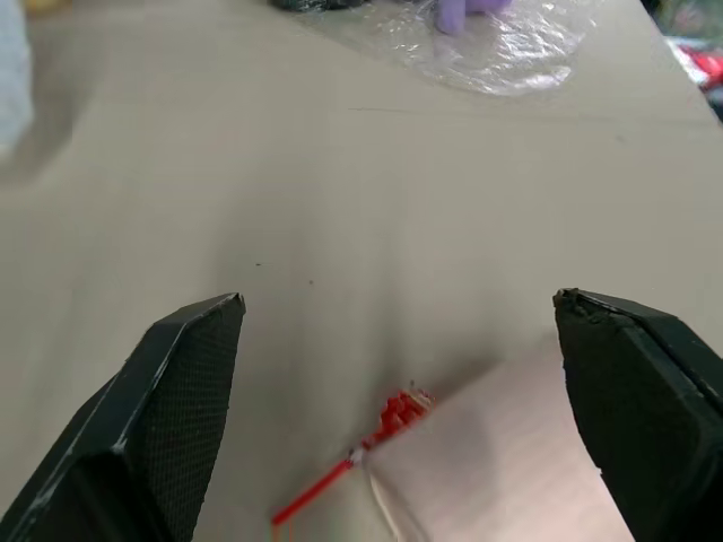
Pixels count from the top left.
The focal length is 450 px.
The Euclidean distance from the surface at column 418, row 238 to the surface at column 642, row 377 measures 18.2 centimeters.
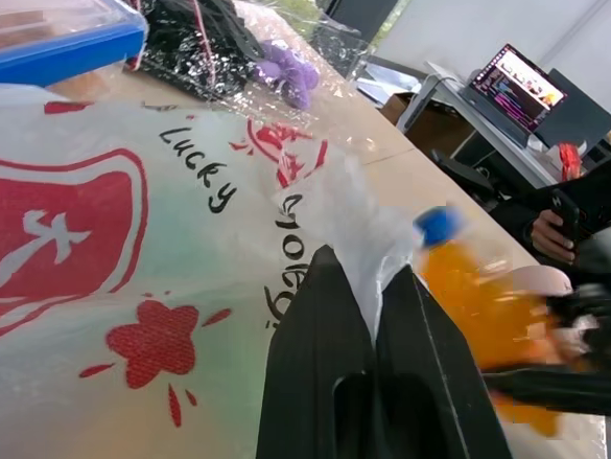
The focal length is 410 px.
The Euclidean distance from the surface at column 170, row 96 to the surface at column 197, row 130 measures 24.7 centimeters.
